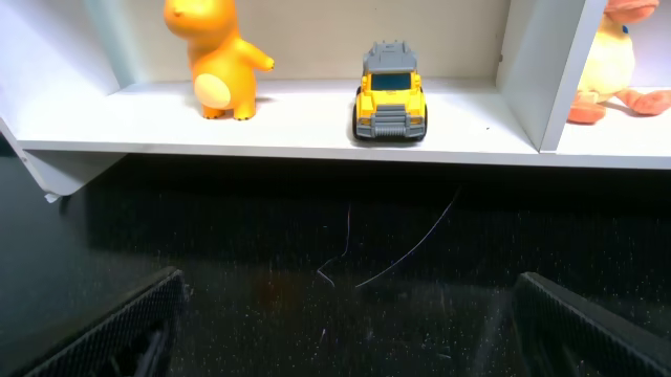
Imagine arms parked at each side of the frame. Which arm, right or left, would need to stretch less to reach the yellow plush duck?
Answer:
right
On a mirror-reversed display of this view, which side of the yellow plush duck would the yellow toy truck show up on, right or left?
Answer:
right
